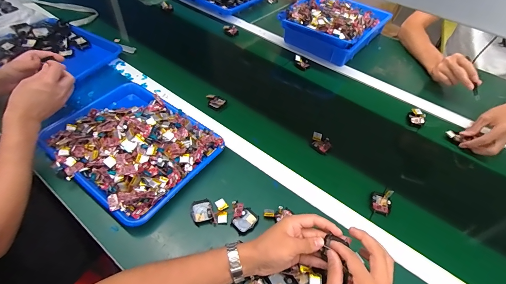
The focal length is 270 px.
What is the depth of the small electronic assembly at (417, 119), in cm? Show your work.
Edge pixels: (416, 108), (416, 128)
True size: about 5.1 cm
Apparent size = 128 - 108 = 20 px
Depth = focal length * true size / apparent size = 270 * 5.1 / 20 = 68.8 cm
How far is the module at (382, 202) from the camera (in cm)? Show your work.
Edge pixels: (386, 189), (386, 216)
True size: about 5.2 cm
Apparent size = 216 - 189 = 27 px
Depth = focal length * true size / apparent size = 270 * 5.2 / 27 = 52.0 cm
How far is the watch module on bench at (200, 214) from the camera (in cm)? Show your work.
Edge pixels: (198, 200), (198, 225)
True size: about 4.7 cm
Apparent size = 225 - 200 = 25 px
Depth = focal length * true size / apparent size = 270 * 4.7 / 25 = 50.8 cm
